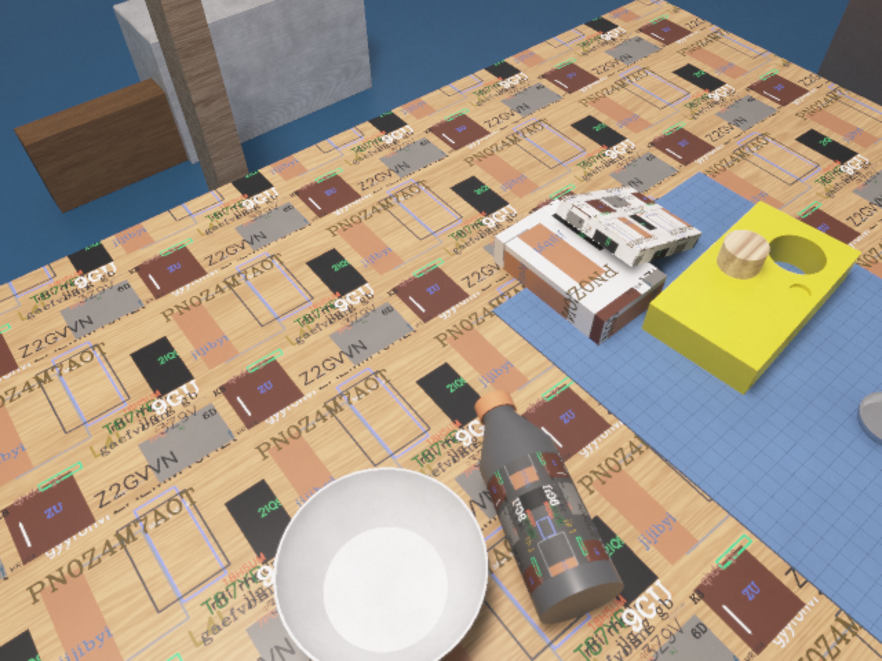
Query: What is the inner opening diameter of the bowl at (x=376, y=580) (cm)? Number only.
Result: 13.5
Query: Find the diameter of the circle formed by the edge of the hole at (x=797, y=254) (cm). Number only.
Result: 5.1
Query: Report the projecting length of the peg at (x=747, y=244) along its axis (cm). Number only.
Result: 2.4
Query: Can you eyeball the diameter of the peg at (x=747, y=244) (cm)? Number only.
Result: 3.9
